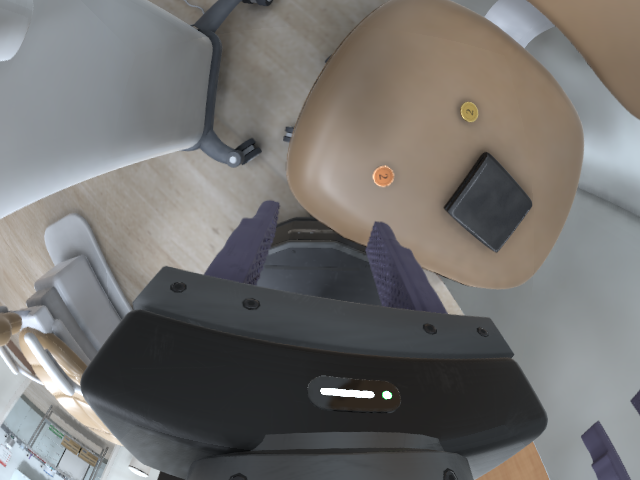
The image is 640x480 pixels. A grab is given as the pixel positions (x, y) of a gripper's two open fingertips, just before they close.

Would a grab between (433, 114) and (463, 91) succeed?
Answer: No

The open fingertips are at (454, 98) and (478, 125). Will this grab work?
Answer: Yes

